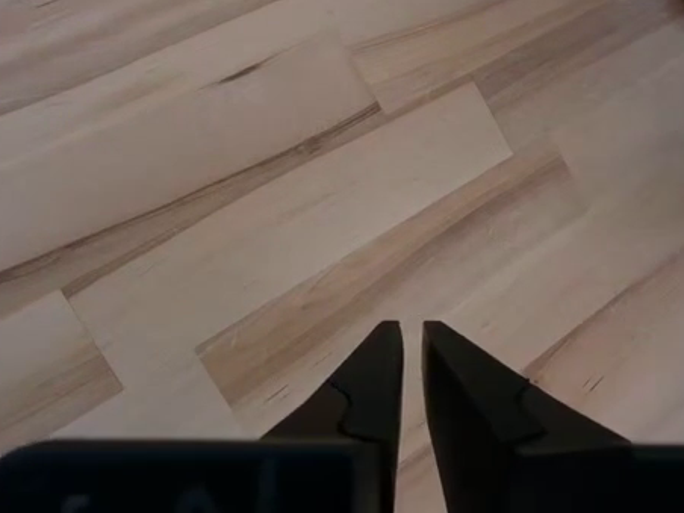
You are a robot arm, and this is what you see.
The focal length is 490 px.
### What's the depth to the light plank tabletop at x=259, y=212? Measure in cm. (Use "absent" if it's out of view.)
approximately 21.4 cm

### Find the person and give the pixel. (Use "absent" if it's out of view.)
absent

